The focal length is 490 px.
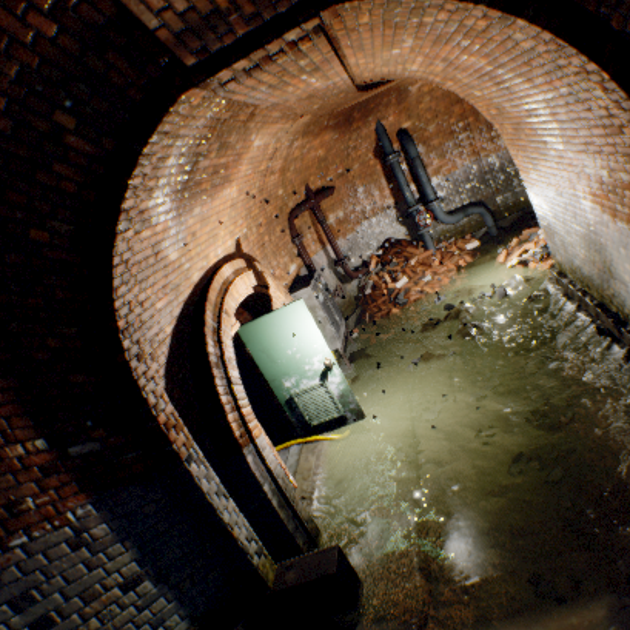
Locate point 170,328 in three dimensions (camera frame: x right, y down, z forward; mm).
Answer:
(-1414, 141, 4988)

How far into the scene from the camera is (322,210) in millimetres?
11525

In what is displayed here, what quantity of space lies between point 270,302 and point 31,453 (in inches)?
194

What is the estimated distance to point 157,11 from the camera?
2.63 m

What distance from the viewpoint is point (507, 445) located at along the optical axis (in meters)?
6.03

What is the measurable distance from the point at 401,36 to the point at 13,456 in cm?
430

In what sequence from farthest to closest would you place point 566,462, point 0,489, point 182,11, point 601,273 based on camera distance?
1. point 601,273
2. point 566,462
3. point 0,489
4. point 182,11

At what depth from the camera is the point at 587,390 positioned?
5895 mm

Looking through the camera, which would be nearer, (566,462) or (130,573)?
(130,573)

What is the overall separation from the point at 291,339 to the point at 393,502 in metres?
2.62

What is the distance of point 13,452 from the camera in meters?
3.07

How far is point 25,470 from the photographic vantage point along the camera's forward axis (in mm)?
3104

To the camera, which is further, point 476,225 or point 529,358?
point 476,225

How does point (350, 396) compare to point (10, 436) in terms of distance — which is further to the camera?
point (350, 396)

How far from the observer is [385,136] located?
37.5 ft

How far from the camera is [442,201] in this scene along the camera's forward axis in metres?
11.9

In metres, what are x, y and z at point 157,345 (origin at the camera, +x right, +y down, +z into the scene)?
(-1.45, 0.29, 4.70)

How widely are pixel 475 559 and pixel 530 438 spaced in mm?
1829

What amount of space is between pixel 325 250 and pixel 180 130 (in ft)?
25.2

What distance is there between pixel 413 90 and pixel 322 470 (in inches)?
337

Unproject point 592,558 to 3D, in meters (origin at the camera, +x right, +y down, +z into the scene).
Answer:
(2.43, 2.13, 4.11)

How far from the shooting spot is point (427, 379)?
800 cm

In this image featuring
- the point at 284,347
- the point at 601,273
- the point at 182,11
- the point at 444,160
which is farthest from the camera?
the point at 444,160
